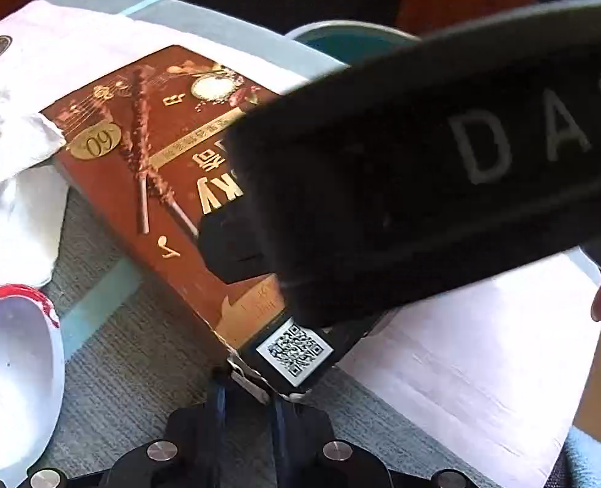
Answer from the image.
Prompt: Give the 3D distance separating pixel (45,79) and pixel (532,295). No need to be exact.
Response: 33 centimetres

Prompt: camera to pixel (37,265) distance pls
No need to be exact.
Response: 13 centimetres

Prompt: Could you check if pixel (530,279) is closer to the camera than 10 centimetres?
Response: no

